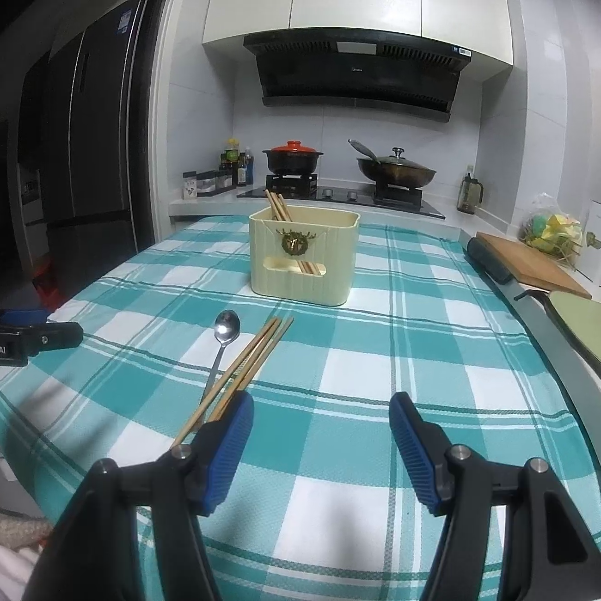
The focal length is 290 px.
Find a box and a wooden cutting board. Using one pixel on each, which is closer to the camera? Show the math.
Box: at (304, 254), depth ~ 39.8 cm
Wooden cutting board: at (533, 264), depth ~ 49.6 cm
Depths: 39.8 < 49.6
Closer: box
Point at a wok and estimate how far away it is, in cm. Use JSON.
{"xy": [396, 171], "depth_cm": 89.6}
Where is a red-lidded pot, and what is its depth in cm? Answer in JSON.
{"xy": [292, 157], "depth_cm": 97.0}
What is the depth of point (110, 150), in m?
0.73
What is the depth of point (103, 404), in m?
0.23
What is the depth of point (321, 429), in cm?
24.6
